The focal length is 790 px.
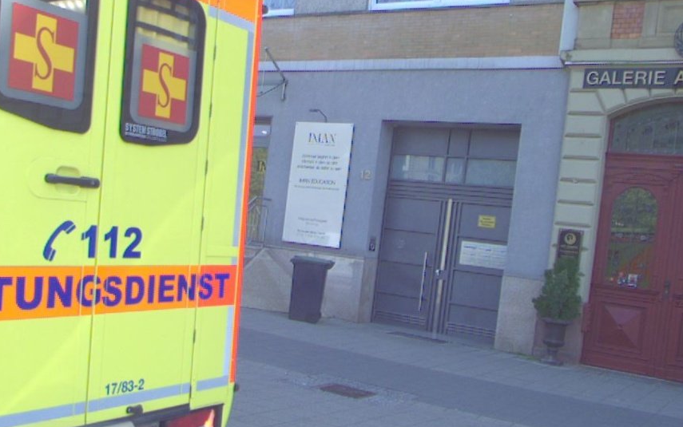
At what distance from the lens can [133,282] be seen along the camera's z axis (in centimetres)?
346

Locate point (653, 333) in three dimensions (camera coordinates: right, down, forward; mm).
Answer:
(4623, 1722, 12029)

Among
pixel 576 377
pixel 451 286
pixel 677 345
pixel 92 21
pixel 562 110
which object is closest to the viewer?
pixel 92 21

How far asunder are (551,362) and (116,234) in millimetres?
9742

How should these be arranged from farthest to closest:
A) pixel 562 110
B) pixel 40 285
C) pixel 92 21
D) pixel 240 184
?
pixel 562 110
pixel 92 21
pixel 240 184
pixel 40 285

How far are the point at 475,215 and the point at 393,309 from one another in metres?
2.21

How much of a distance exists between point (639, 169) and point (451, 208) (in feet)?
10.4

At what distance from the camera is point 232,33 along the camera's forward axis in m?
3.88

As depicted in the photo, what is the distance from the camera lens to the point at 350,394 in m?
7.74

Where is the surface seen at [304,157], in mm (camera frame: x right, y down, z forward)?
(-709, -1004, 14945)

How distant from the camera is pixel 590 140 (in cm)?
1236

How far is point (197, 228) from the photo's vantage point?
3.75 m

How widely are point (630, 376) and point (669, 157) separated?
3164 mm

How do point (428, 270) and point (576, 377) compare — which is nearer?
point (576, 377)

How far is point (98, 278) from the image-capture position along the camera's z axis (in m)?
3.20

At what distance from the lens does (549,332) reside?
39.3 ft

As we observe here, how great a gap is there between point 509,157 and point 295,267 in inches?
170

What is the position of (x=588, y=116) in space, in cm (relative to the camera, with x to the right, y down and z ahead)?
(374, -141, 1244)

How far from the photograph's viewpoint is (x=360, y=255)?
14274 mm

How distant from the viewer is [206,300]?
3.87 metres

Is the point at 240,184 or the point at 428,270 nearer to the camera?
the point at 240,184

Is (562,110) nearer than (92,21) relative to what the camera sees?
No

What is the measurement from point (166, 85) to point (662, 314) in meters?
10.4
